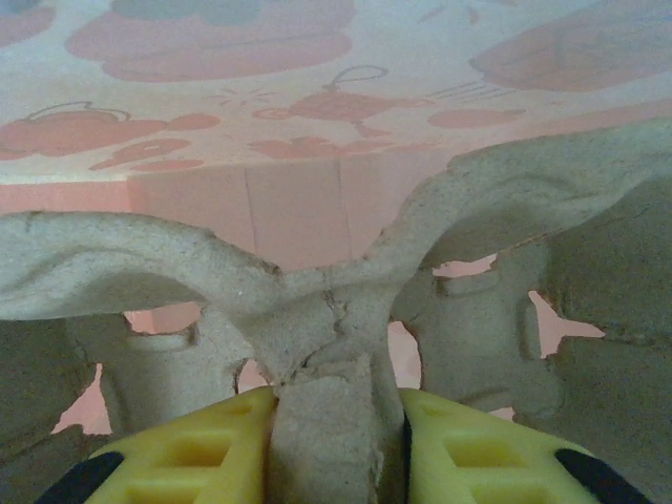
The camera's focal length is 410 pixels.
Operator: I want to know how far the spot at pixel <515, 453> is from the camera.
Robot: 65 millimeters.
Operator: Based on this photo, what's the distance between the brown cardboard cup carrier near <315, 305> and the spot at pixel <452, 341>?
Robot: 64 millimeters.
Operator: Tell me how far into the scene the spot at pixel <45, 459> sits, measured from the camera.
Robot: 99 millimeters.
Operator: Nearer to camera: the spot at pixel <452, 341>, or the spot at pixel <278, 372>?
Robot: The spot at pixel <278, 372>.
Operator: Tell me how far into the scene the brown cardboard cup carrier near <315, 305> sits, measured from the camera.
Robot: 69 millimeters.
